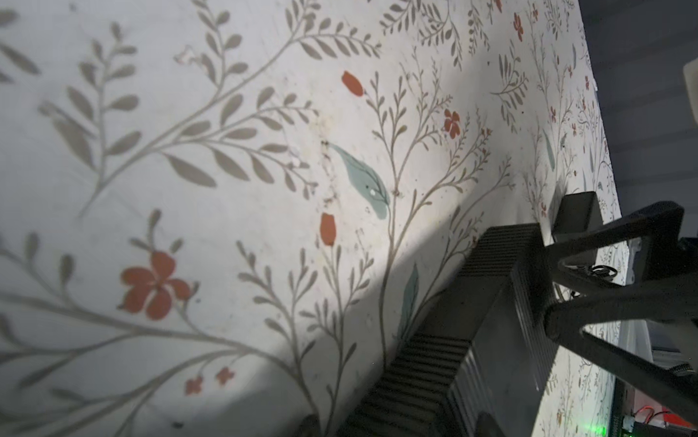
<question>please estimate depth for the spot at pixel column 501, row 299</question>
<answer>12.1 centimeters</answer>
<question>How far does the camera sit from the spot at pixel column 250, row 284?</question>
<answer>9.1 centimeters</answer>
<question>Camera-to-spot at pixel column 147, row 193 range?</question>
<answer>8.0 centimeters</answer>
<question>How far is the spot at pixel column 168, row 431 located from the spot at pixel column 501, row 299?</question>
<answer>11.0 centimeters</answer>
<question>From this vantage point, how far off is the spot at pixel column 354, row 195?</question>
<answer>11.7 centimeters</answer>
